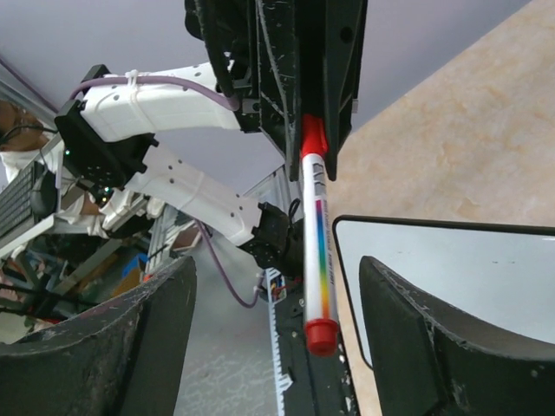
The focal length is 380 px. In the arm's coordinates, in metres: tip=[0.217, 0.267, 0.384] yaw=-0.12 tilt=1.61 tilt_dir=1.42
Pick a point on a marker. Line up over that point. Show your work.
Marker: at (320, 302)
Where the gripper would land: below the picture
Error right in the picture ≈ 0.024 m
Error up in the picture ≈ -0.030 m, after correcting for the viewing angle (in raw pixels, the point is above the landing spot)
Picture right, in the arm's axes = (cos(yaw), sin(yaw)) = (cos(-0.12), sin(-0.12)) = (0.993, -0.120)
Picture up, in the arm's axes = (-sin(yaw), cos(yaw)) = (0.120, 0.993)
Move = error right × picture right + error up × picture up = 0.024 × (0.993, -0.120) + (-0.030) × (0.120, 0.993) = (0.020, -0.033) m
Goal = tip + move = (0.217, 0.267) + (0.020, -0.033) = (0.237, 0.234) m
Distance to move = √(0.020² + (-0.033)²) = 0.039 m
Lined up to begin with (within 0.02 m)? 0.039 ≥ 0.02, so no
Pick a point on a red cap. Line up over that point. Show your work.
Red cap: at (320, 328)
Where the gripper would land: below the picture
Error right in the picture ≈ 0.023 m
Error up in the picture ≈ -0.039 m, after correcting for the viewing angle (in raw pixels, the point is above the landing spot)
Picture right, in the arm's axes = (cos(yaw), sin(yaw)) = (cos(-0.12), sin(-0.12)) = (0.993, -0.120)
Picture up, in the arm's axes = (-sin(yaw), cos(yaw)) = (0.120, 0.993)
Move = error right × picture right + error up × picture up = 0.023 × (0.993, -0.120) + (-0.039) × (0.120, 0.993) = (0.018, -0.041) m
Goal = tip + move = (0.217, 0.267) + (0.018, -0.041) = (0.235, 0.226) m
Distance to move = √(0.018² + (-0.041)²) = 0.045 m
Lined up to begin with (within 0.02 m)? 0.045 ≥ 0.02, so no
